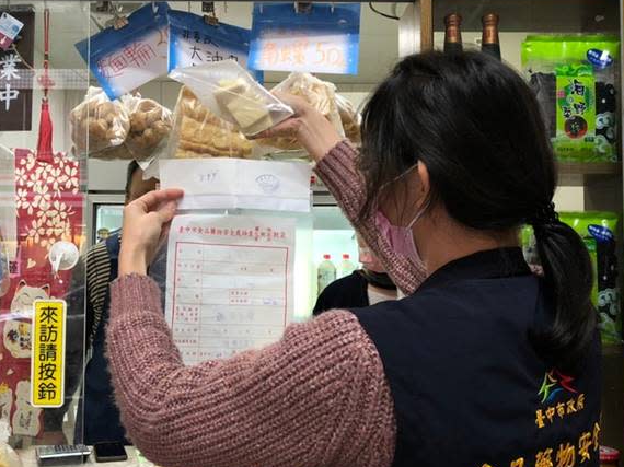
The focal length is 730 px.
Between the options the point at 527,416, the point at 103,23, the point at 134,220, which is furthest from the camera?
the point at 103,23

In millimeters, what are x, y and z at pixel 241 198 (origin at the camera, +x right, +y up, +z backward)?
(-133, 66, -1375)

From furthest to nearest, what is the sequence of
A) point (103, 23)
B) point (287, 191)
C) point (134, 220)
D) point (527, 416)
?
point (103, 23)
point (287, 191)
point (134, 220)
point (527, 416)

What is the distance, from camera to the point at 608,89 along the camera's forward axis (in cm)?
179

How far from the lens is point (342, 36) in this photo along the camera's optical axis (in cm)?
173

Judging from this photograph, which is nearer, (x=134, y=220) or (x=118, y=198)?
(x=134, y=220)

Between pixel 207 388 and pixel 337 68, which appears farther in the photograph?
pixel 337 68

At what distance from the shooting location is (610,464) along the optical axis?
1.69 m

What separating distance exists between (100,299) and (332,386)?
1.18m

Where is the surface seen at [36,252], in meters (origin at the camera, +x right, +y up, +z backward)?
(-0.61, -0.04, -1.60)

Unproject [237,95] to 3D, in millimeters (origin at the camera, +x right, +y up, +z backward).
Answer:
(-137, 251, -1335)

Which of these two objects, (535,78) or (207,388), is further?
(535,78)

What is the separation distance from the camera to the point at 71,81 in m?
1.64

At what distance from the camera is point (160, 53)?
1.70 metres

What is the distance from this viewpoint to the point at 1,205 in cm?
161

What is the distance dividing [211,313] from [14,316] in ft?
1.70

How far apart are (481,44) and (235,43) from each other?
0.60 meters

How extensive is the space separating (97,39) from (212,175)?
542mm

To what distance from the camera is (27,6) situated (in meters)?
1.67

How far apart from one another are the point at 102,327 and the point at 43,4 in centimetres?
79

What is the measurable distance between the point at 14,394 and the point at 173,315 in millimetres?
487

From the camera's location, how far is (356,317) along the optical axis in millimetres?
806

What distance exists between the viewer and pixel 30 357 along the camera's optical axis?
1568mm
